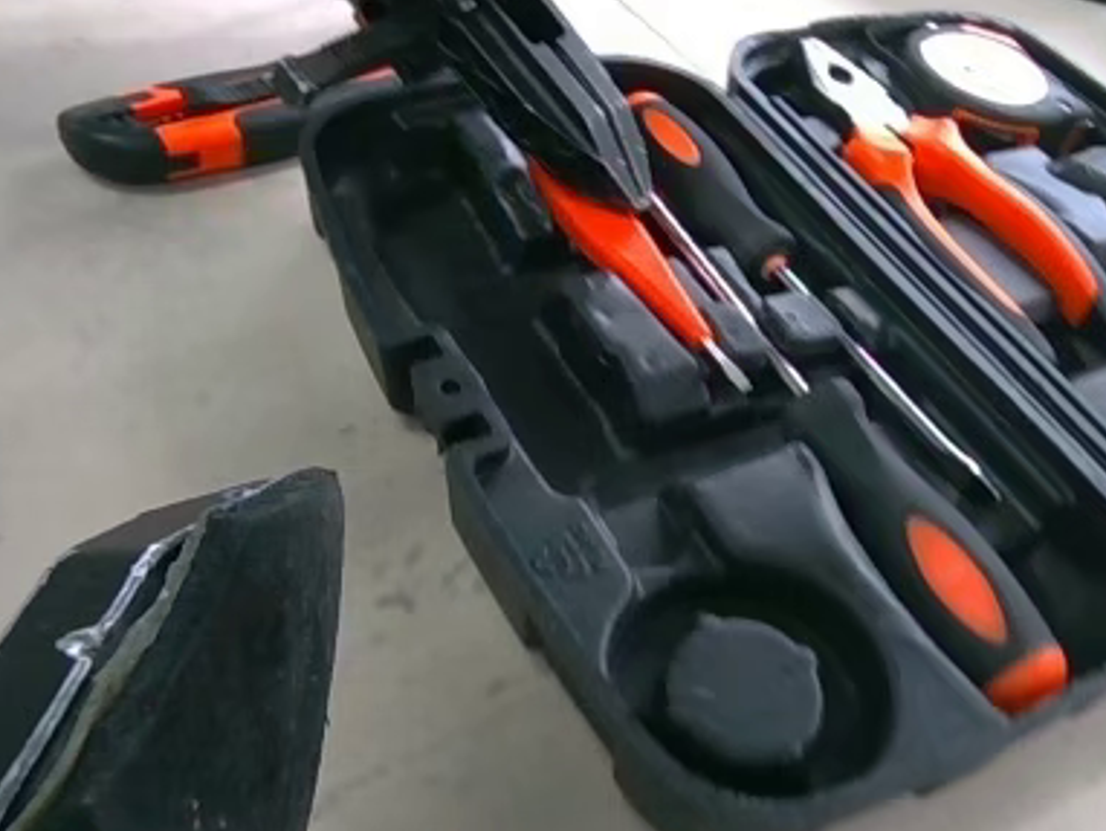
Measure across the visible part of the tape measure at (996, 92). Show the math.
Real size ≈ 6.2 cm
Edge pixels: (924, 26), (1055, 145)
Size in pixels = √((1055 − 924)² + (145 − 26)²) = 177 px
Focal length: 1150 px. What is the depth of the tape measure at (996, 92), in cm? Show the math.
Distance from the camera = focal length × real size ÷ size in pixels = 1150 × 6.2 ÷ 177 = 40.3 cm
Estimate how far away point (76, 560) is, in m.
0.074
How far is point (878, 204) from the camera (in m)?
0.322
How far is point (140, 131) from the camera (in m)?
0.324
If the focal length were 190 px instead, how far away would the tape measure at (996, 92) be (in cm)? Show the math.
Distance from the camera = focal length × real size ÷ size in pixels = 190 × 6.2 ÷ 177 = 6.7 cm
